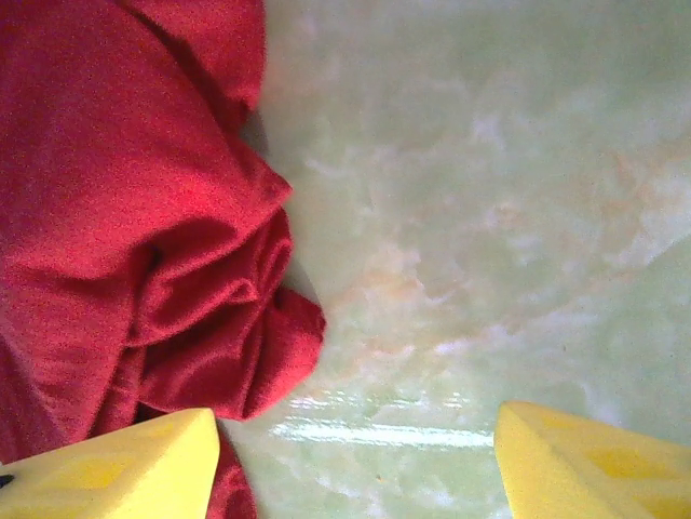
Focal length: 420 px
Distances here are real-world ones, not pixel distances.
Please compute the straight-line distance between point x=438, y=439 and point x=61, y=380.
They're about 174 mm apart.
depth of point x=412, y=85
189 mm or so.
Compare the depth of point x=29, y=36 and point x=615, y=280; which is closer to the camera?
Point x=29, y=36 sits closer.
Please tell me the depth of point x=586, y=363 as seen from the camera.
It's about 187 mm away.
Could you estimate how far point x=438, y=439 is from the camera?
It's roughly 208 mm from the lens.
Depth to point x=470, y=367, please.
Looks like 200 mm.
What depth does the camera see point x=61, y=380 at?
Somewhere near 176 mm.
